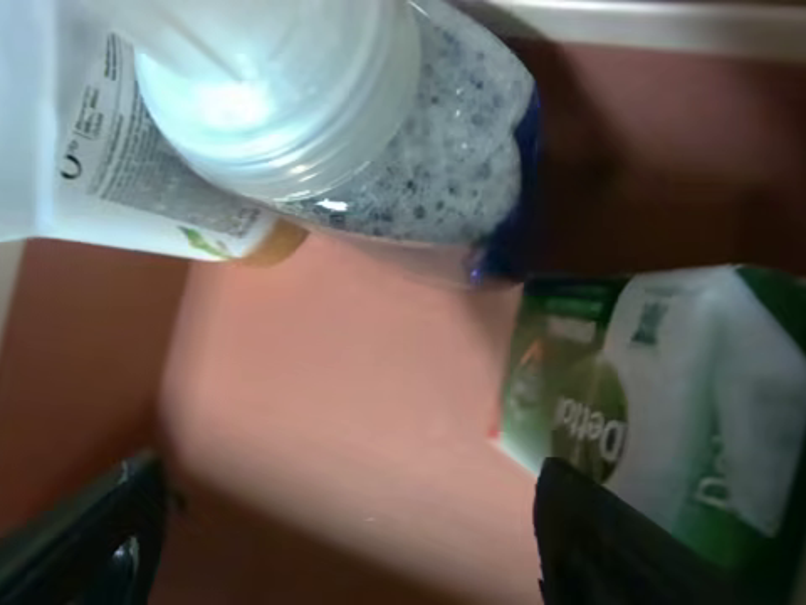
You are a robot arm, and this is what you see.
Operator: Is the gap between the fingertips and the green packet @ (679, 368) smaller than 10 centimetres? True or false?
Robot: True
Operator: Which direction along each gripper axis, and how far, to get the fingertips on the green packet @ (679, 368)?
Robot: Right: 5.5 centimetres / up: 2.4 centimetres / forward: 0.5 centimetres
